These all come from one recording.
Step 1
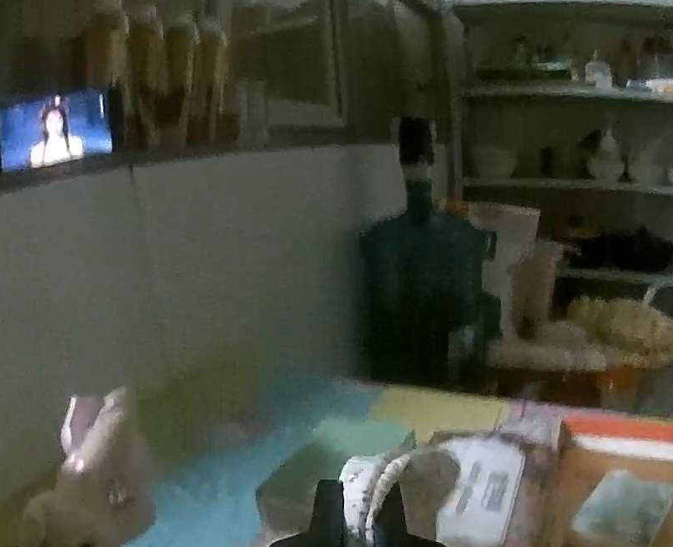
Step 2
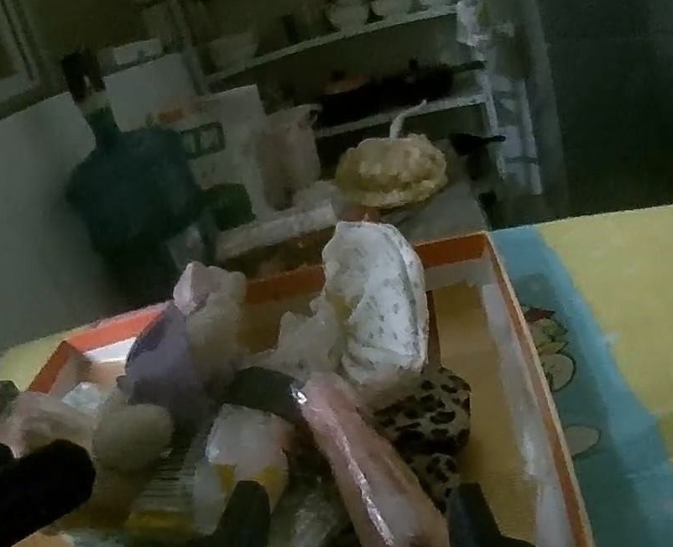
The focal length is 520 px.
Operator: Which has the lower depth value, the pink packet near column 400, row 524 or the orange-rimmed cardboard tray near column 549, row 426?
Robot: the pink packet
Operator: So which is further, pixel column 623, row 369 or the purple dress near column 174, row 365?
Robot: pixel column 623, row 369
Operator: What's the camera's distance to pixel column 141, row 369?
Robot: about 15.7 centimeters
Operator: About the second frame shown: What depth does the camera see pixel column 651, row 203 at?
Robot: about 171.0 centimeters
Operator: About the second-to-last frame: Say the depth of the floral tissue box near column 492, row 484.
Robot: about 25.7 centimeters
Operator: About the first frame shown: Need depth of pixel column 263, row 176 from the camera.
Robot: about 77.9 centimeters
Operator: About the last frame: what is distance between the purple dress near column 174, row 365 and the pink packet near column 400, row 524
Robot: about 8.2 centimeters
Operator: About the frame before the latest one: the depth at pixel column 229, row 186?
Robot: about 70.0 centimeters
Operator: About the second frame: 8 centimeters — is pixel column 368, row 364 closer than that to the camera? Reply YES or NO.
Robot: NO
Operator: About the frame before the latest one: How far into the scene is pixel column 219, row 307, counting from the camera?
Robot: about 67.7 centimeters
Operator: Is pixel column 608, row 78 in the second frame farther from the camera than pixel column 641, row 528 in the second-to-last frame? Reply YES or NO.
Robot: YES
